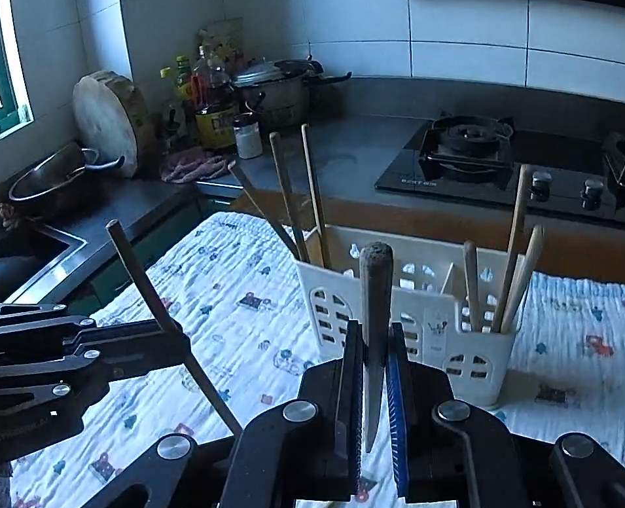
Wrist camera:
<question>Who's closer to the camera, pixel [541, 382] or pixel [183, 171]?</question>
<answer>Pixel [541, 382].</answer>
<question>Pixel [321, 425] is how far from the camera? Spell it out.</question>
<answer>Eight centimetres.</answer>
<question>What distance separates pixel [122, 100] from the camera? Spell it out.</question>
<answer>Eighty-two centimetres.</answer>
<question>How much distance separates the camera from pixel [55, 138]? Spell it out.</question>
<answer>One hundred three centimetres.</answer>
